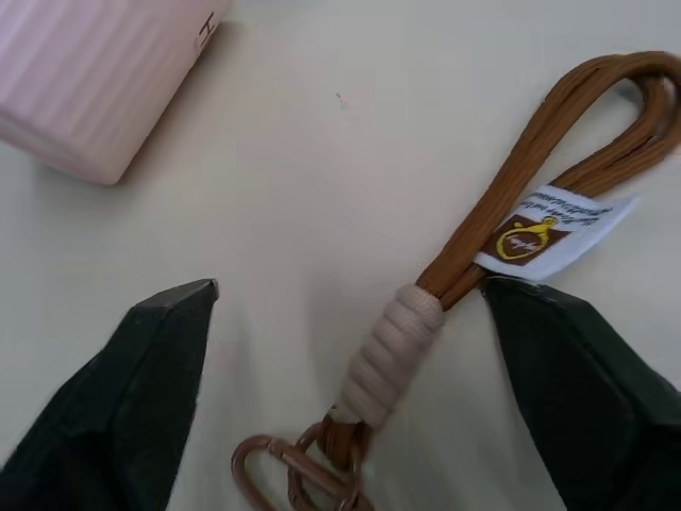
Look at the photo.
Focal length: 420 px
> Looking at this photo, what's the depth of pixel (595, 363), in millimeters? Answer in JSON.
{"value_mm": 63}
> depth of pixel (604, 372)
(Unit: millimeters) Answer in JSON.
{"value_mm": 61}
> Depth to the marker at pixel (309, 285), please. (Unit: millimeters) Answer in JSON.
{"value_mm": null}
